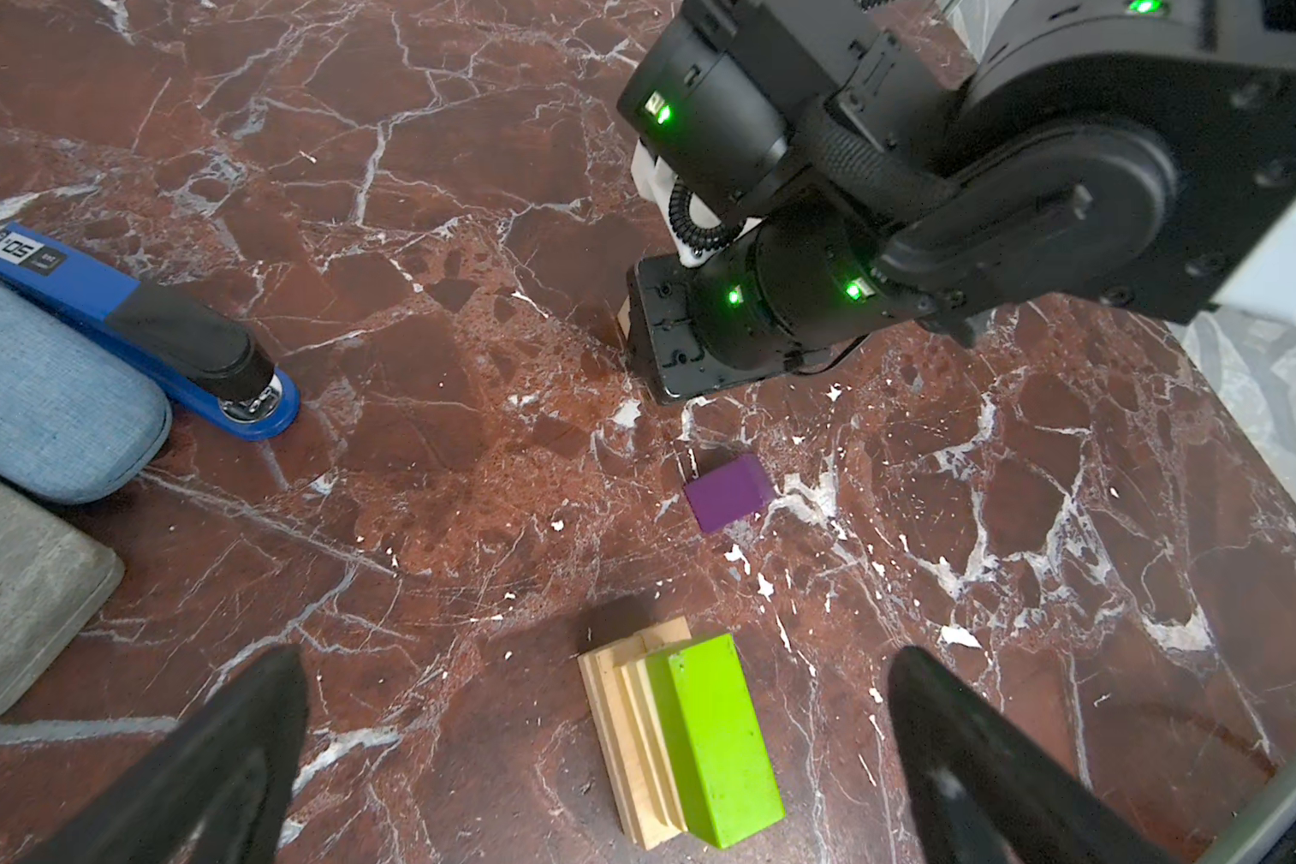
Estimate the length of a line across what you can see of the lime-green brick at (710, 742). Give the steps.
Physical span ≈ 3.6 cm
Opposite edges: (669, 755), (759, 729)
Apparent span = √((759 − 669)² + (755 − 729)²) = 94 px
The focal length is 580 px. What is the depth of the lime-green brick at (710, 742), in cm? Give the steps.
Distance = focal length × physical span / apparent span = 580 × 3.6 / 94 = 22.2 cm
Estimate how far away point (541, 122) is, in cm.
44.2
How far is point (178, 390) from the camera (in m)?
0.29
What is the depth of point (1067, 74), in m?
0.13
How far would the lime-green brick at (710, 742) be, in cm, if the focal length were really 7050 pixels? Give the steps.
Distance = focal length × physical span / apparent span = 7050 × 3.6 / 94 = 270.0 cm
